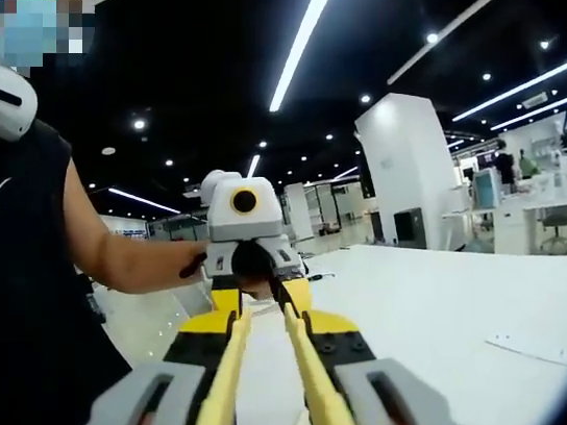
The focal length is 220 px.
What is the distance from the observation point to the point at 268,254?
21.8cm

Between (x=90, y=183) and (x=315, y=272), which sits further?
(x=90, y=183)

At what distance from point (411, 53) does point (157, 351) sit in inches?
187.62

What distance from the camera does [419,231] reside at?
97.06 inches

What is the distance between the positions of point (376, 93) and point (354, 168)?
9.343 feet

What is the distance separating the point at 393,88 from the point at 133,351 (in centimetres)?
502.8

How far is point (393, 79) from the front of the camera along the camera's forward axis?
2.386 m

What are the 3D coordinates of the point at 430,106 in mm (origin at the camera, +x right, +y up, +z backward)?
(2465, 1744, -2706)

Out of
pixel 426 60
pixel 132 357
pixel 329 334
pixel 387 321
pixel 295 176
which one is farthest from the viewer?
pixel 295 176

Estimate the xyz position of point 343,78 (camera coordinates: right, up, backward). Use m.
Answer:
(0.825, 1.788, -2.462)

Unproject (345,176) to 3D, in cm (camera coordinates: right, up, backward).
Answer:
(170.1, 98.2, -578.4)

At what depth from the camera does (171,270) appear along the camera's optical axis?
0.948ft

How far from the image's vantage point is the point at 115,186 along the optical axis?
400.3cm

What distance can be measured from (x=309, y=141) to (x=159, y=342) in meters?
4.301

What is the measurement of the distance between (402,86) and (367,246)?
2.638 meters

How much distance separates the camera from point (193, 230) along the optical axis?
568.9 centimetres

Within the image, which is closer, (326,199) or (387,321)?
(387,321)

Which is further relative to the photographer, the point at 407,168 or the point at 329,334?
the point at 407,168

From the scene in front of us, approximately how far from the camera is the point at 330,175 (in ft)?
18.714

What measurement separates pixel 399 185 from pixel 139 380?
332.0cm

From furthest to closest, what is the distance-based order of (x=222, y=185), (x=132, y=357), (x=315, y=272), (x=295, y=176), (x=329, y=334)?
(x=295, y=176) > (x=132, y=357) > (x=315, y=272) > (x=222, y=185) > (x=329, y=334)

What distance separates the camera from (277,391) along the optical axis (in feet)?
1.261

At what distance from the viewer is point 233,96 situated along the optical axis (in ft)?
8.302
